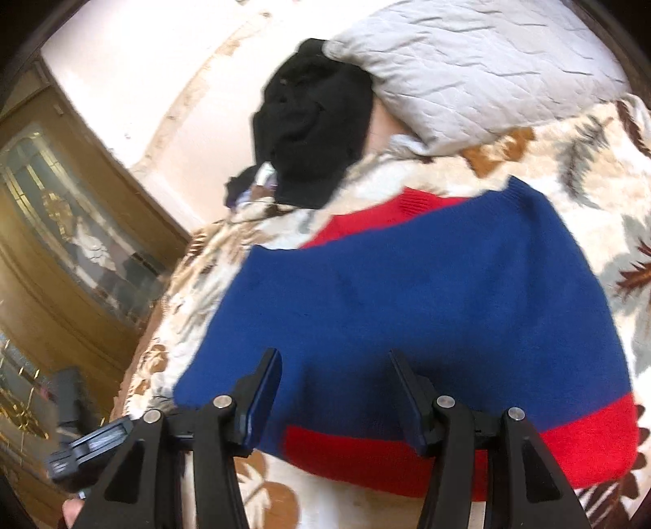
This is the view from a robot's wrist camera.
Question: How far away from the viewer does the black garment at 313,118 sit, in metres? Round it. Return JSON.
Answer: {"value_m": 0.42}

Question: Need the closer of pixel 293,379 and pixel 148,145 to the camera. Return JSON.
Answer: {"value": "pixel 293,379"}

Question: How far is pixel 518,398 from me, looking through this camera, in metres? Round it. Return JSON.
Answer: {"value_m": 0.09}

